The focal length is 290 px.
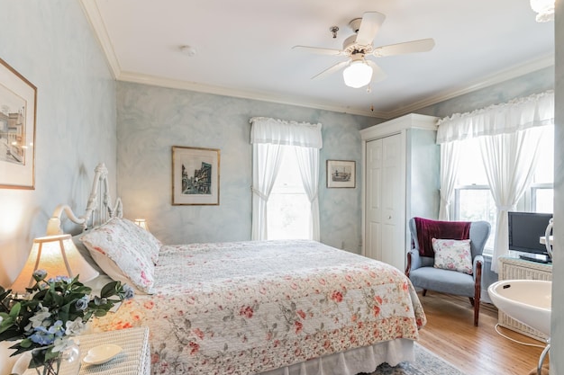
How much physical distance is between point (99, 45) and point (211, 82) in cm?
129

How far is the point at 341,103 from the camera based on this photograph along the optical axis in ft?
14.5

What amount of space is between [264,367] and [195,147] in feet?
9.04

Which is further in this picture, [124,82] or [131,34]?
[124,82]

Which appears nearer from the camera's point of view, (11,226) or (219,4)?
(11,226)

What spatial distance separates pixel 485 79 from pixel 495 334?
2779 millimetres

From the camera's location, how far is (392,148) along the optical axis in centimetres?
416

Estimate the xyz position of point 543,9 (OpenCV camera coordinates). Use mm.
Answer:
(1232, -840, 1348)

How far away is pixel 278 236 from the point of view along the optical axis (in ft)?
13.8

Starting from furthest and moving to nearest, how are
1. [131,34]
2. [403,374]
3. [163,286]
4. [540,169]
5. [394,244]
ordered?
[394,244], [540,169], [131,34], [403,374], [163,286]

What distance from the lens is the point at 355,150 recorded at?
186 inches

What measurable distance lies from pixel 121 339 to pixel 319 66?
2968mm

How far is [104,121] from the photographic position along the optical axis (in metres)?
2.78

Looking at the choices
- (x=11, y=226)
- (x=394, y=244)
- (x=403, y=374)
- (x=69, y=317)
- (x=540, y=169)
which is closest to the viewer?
(x=69, y=317)

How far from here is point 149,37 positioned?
2582 mm

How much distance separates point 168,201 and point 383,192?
3.05 m

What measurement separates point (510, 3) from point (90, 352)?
3.25 meters

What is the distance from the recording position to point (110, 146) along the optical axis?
309 cm

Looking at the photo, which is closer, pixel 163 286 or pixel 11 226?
pixel 11 226

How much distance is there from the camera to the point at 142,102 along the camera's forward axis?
3.47 metres

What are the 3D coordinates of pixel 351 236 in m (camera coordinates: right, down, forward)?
(1.14, 0.79, 4.67)

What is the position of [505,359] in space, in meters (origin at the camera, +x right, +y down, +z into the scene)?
(1.78, 1.37, 2.29)

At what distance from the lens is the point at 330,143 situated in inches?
178
